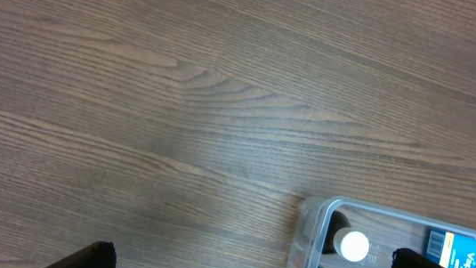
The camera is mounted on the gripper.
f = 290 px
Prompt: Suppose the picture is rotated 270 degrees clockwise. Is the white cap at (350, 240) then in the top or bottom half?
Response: Top

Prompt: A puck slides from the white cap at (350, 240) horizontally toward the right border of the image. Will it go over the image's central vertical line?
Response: No

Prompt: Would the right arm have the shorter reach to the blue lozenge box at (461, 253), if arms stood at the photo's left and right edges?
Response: Yes

